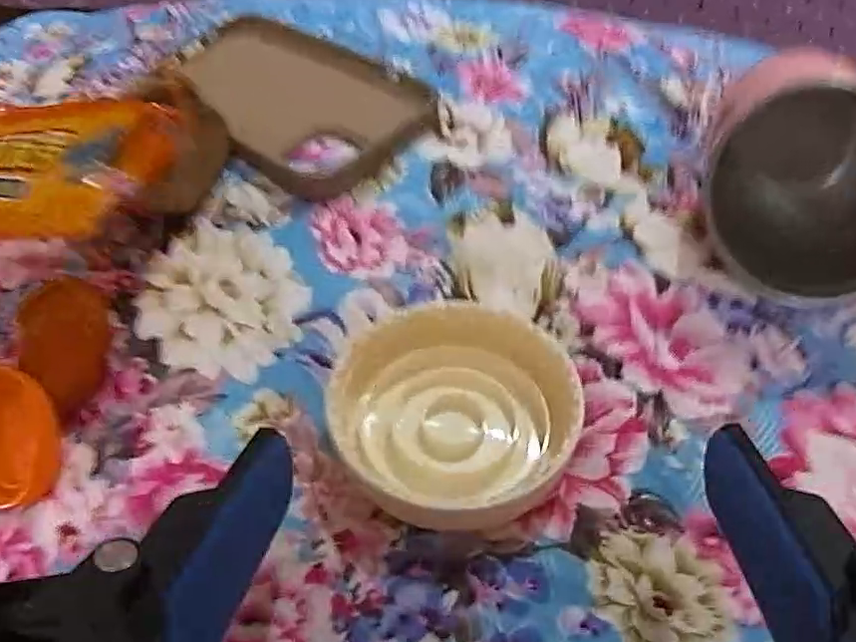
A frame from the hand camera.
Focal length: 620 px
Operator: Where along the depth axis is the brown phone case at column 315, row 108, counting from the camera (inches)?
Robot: 9.7 in from the camera.
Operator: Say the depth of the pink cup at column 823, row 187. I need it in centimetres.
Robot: It's 18.8 cm away.
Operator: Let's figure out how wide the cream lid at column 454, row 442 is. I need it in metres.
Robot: About 0.059 m.
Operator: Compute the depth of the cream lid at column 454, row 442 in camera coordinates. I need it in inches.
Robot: 5.3 in.
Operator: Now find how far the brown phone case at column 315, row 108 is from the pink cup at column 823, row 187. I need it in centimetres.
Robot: My estimate is 20.0 cm.
